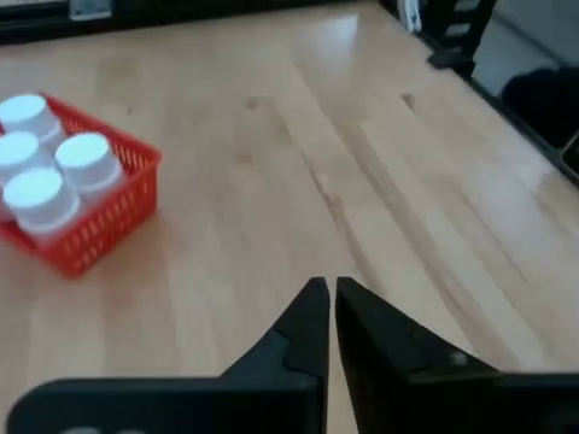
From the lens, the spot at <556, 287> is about 11.5 in away.
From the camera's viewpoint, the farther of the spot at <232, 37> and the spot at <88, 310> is the spot at <232, 37>.
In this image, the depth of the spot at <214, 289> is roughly 11.3 in.
